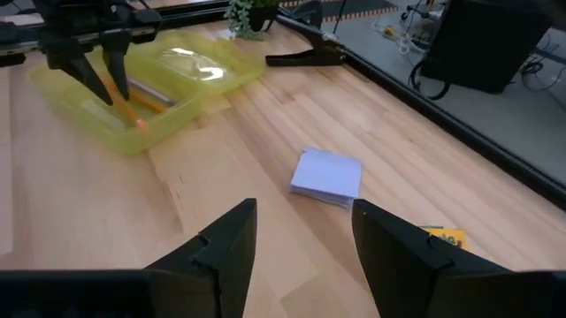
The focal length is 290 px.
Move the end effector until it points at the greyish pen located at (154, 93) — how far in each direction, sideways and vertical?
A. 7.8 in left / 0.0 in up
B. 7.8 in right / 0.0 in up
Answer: A.
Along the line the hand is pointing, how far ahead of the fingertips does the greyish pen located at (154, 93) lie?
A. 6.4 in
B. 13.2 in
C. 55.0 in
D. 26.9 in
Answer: B.
